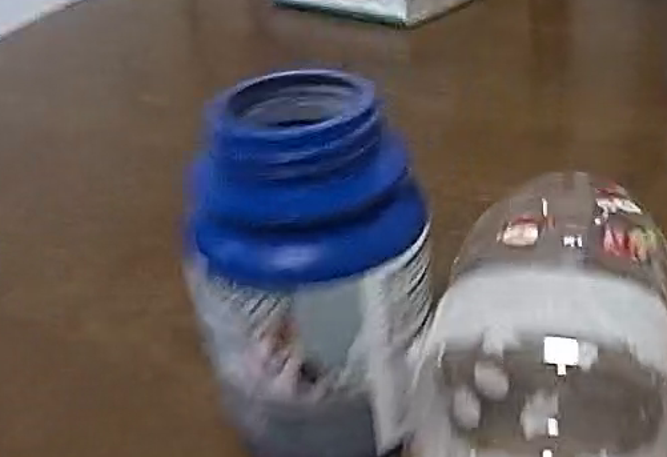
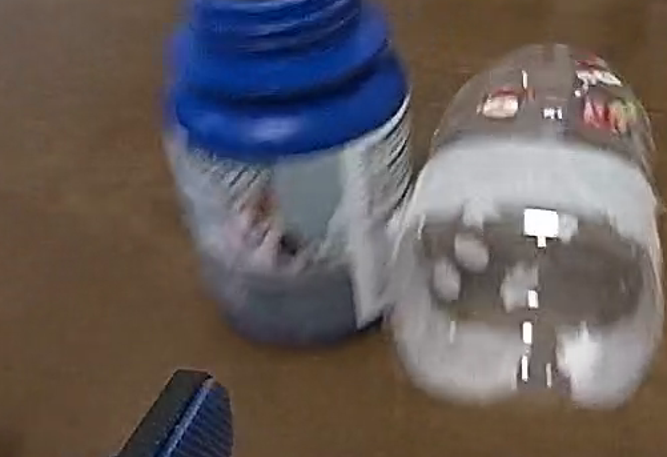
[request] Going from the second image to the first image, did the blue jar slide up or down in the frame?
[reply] Down.
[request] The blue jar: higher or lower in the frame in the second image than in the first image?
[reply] Higher.
